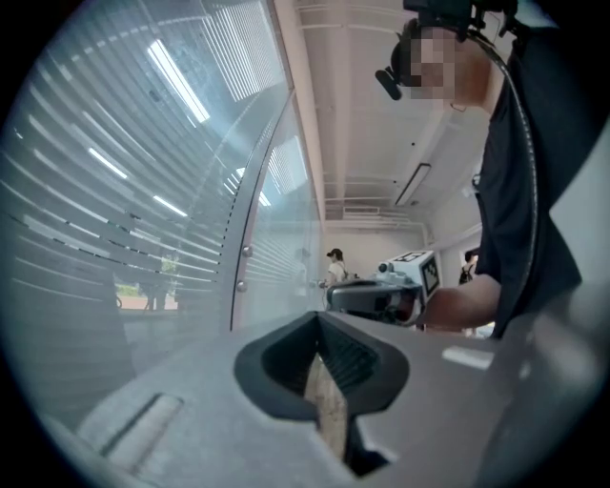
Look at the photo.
Does the gap between the lens and the ceiling light strip at (410, 182) exceed 3.8 feet?
(a) Yes
(b) No
(a)
depth of the spot at pixel (320, 214)
(a) 18.9 feet
(b) 4.9 feet
(c) 9.6 feet
(c)
How much farther than the spot at pixel (267, 276) is the spot at pixel (420, 153) from the camera?
(a) 4.8 feet
(b) 8.8 feet
(a)
Is the spot at pixel (259, 191) in front of the spot at pixel (302, 189), as seen from the camera?
(a) No
(b) Yes
(b)
How much distance separates the camera from the spot at pixel (390, 207)?
(a) 8.4 feet
(b) 13.0 feet
(b)
how far the spot at pixel (390, 207) from the ceiling light strip at (410, 182)
(a) 5.9 feet
(b) 11.0 feet
(a)
